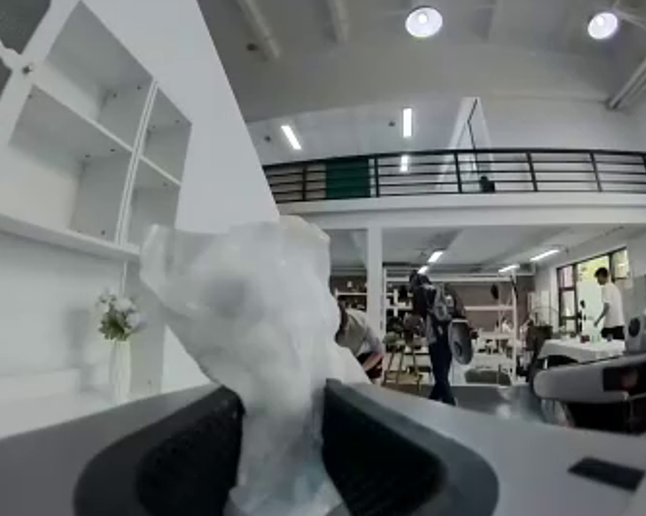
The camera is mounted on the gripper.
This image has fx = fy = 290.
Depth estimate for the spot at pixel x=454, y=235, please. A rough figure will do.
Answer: The distance from the camera to the spot at pixel x=454, y=235 is 16 ft.
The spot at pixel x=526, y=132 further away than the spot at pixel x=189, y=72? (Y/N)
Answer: Y
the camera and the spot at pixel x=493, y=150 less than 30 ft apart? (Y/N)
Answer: Y
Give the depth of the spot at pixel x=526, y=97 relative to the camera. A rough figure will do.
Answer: Seen from the camera, the spot at pixel x=526, y=97 lies at a depth of 14 ft.
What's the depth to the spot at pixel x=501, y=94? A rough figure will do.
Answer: Relative to the camera, the spot at pixel x=501, y=94 sits at a depth of 15 ft.
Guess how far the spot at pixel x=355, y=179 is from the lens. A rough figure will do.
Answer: The camera is separated from the spot at pixel x=355, y=179 by 16 ft.
